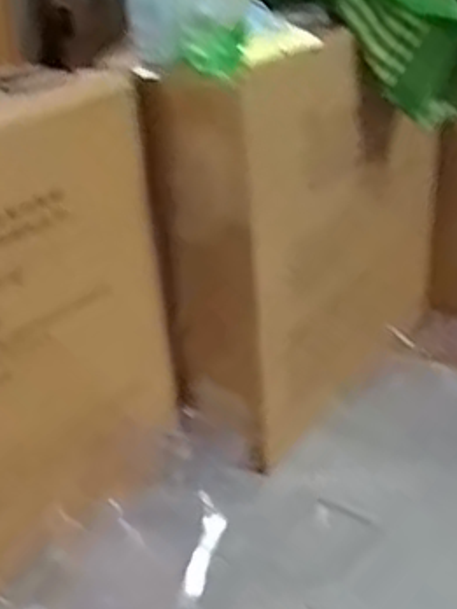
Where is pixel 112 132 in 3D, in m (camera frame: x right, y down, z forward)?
(-0.067, -0.100, 0.583)

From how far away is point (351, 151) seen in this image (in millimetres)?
687

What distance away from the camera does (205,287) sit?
2.179 feet

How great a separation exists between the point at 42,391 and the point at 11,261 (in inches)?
3.47

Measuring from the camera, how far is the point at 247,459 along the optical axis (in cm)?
68.3

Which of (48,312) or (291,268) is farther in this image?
(291,268)

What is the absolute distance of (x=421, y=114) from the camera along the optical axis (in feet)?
2.298

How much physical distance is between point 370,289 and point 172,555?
1.042 ft

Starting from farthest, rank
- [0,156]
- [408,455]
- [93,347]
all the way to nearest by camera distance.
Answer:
[408,455] > [93,347] > [0,156]

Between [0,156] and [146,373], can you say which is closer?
[0,156]

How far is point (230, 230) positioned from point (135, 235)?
0.193ft

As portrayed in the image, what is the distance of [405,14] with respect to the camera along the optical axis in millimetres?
659

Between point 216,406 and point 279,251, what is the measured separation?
0.386 feet

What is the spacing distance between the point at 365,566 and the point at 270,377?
0.143 meters

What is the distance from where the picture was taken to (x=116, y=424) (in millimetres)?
647

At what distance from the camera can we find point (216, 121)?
593mm

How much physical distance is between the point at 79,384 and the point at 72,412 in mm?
19

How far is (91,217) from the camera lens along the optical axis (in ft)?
1.937

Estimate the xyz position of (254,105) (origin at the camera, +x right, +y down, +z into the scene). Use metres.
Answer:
(0.015, -0.115, 0.587)

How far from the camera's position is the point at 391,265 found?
790mm

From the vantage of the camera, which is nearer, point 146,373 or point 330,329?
point 146,373

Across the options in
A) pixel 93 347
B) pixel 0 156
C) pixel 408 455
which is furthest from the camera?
pixel 408 455

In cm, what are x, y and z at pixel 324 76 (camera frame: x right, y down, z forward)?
(6.1, -14.5, 64.6)
